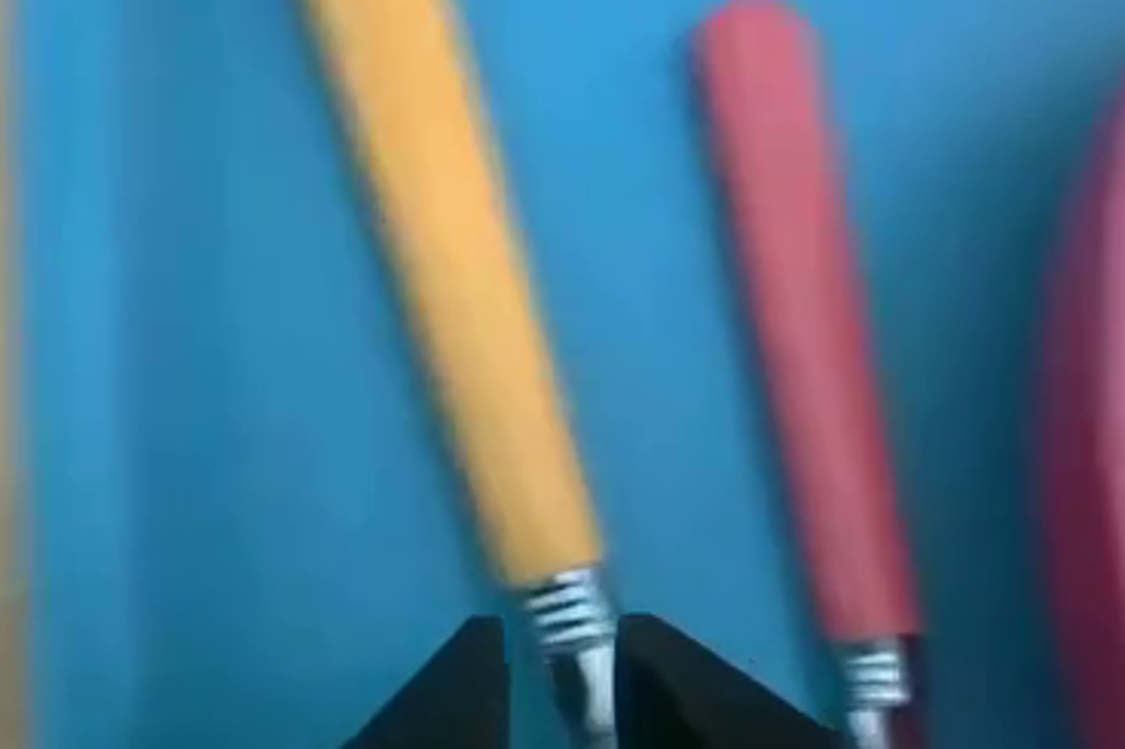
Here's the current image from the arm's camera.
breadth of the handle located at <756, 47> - 1.5 cm.
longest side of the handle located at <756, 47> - 9.3 cm.
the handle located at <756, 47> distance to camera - 14.3 cm.
